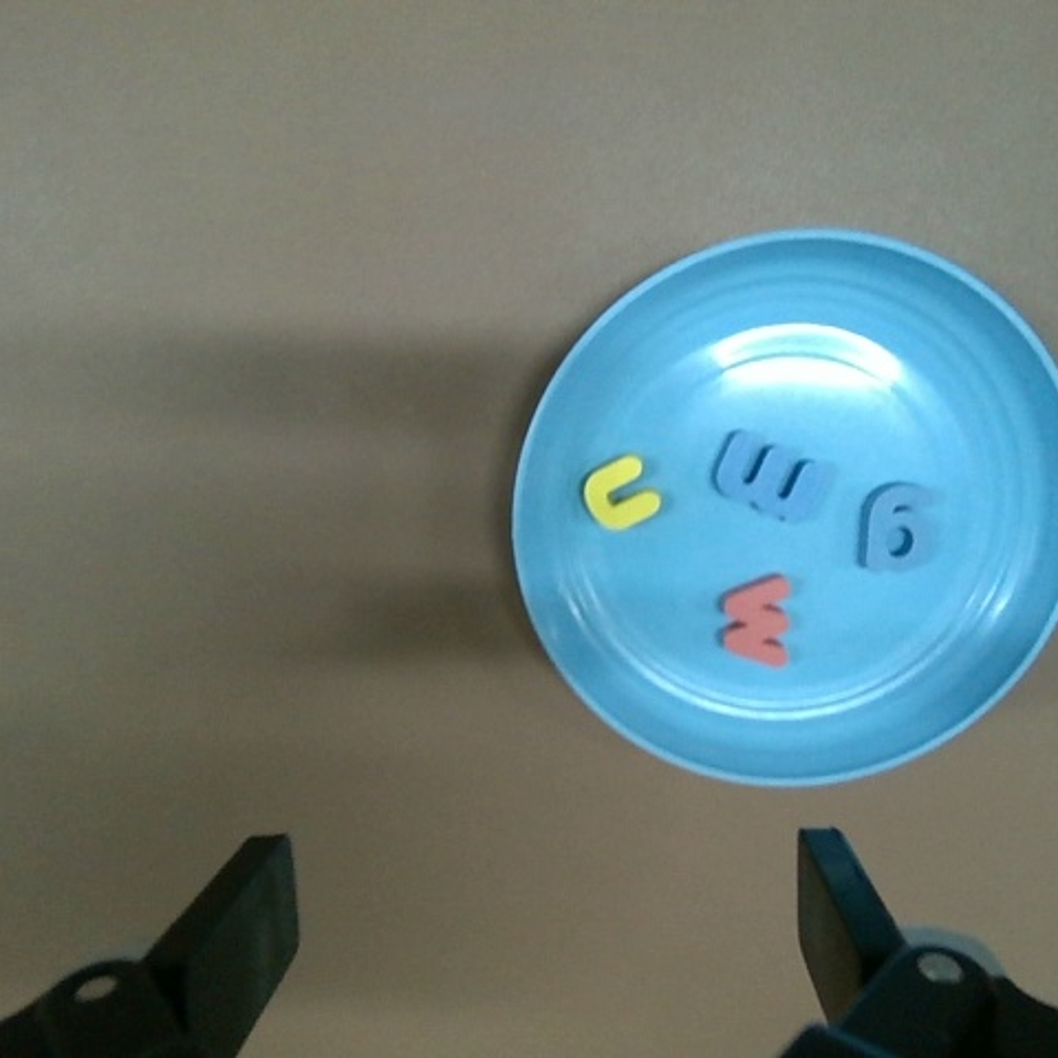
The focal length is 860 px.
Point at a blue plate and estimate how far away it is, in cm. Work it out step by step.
Pixel: (803, 512)
Edge pixels: (801, 232), (801, 783)
Size in the image = 783 - 232 = 551 px
Actual size: about 19.5 cm
Distance = focal length * actual size / size in the image = 860 * 19.5 / 551 = 30.4 cm
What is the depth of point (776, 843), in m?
0.351
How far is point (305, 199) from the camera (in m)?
0.292
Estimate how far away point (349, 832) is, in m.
0.354
